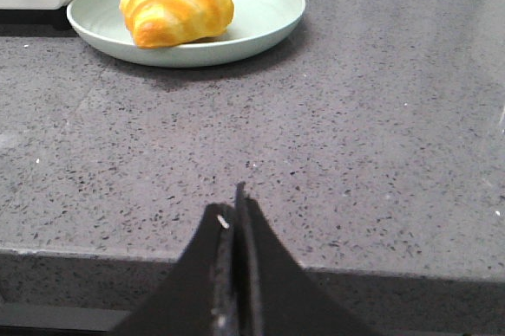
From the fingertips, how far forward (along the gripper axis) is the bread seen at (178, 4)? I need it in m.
0.188 metres.

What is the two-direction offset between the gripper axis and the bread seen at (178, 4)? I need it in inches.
Left by 1.4 inches, up by 1.7 inches.

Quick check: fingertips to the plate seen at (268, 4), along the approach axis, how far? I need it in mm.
316 millimetres.

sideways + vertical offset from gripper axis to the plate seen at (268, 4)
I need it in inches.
Right by 1.4 inches, up by 1.2 inches.

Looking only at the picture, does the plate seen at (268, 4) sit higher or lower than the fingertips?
Higher.

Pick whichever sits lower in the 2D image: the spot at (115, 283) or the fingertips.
The spot at (115, 283).

